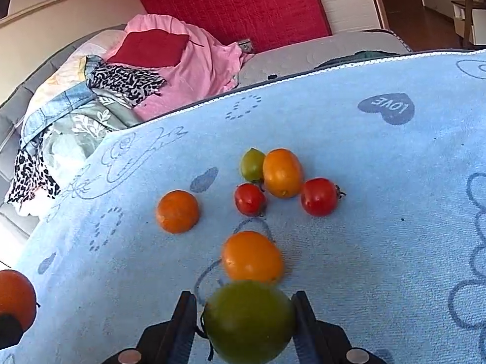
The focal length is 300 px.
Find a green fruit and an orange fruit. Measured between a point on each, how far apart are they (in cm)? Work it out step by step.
Green fruit: pixel (248, 318), depth ~ 10.2 cm
Orange fruit: pixel (177, 211), depth ~ 26.1 cm
Offset across the image ~ 7.3 cm
Depth offset = 26.1 - 10.2 = 15.9 cm
Distance = sqrt(offset across the image**2 + depth offset**2) = sqrt(7.3**2 + 15.9**2) = 17.5 cm
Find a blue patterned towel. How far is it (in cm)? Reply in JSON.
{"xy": [480, 242], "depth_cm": 15.0}
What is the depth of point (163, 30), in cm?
165.0
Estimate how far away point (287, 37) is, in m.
2.518
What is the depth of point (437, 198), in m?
0.187
